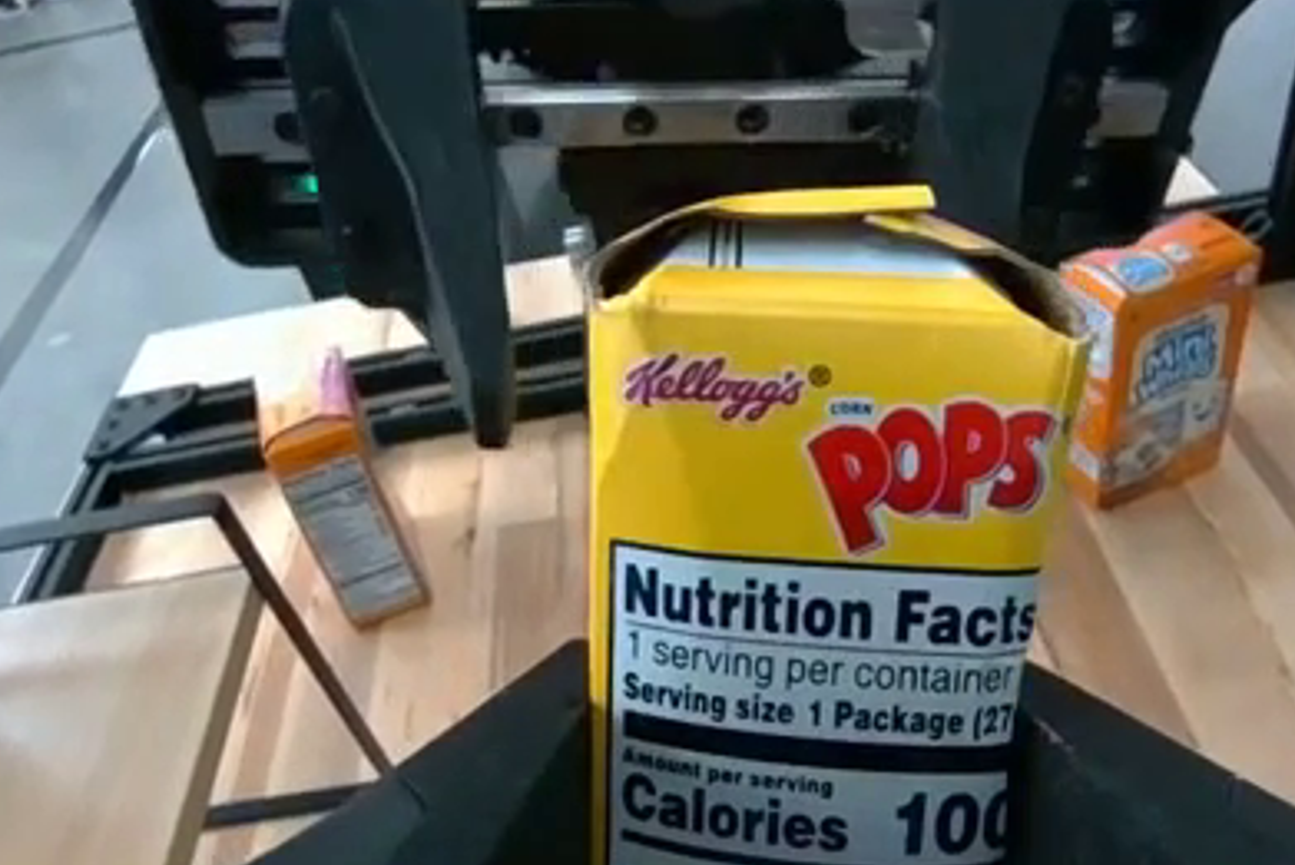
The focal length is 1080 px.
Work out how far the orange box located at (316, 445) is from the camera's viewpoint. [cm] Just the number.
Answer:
47.5
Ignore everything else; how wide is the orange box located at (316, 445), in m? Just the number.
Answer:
0.040
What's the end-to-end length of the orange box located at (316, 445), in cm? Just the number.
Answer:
13.0
